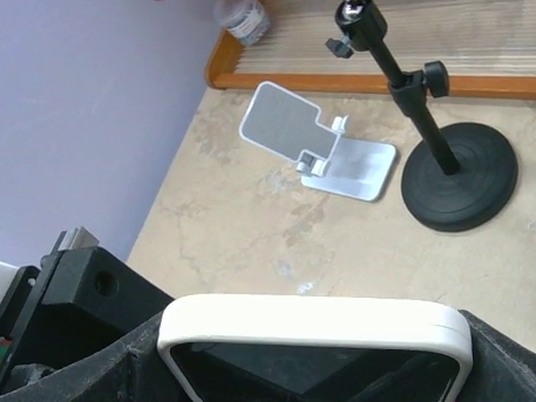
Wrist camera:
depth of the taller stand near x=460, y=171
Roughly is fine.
476 mm

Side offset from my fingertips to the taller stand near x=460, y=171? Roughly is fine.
Right by 130 mm

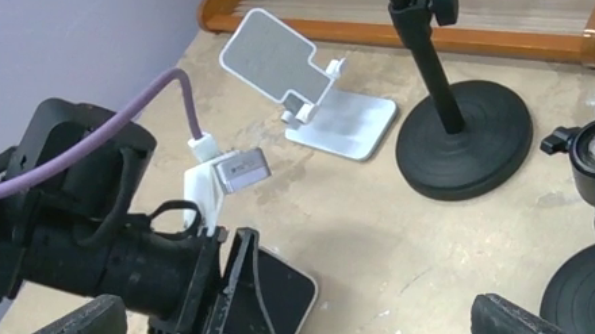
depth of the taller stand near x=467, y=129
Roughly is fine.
471 mm

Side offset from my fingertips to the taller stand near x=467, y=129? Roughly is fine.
Right by 132 mm

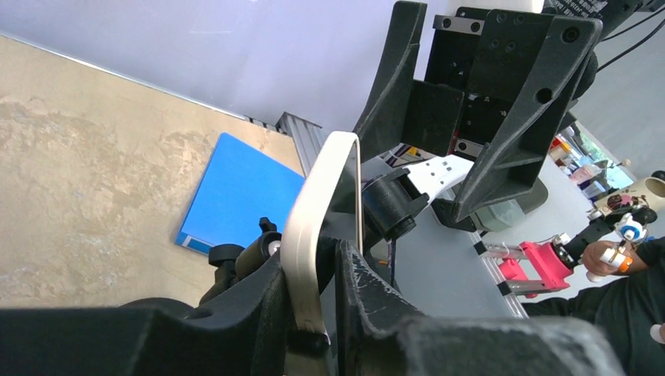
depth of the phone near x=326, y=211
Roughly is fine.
117 mm

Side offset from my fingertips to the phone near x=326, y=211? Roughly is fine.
Right by 4 mm

